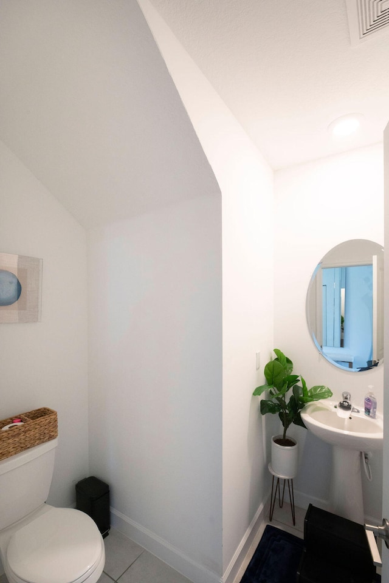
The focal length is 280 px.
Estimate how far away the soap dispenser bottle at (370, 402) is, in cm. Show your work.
Opposite edges: (371, 385), (370, 417)
True size ≈ 19.9 cm
Size in the image = √((371 − 370)² + (417 − 385)²) = 32 px
Depth = focal length × true size ÷ size in the image = 280 × 19.9 ÷ 32 = 174.1 cm
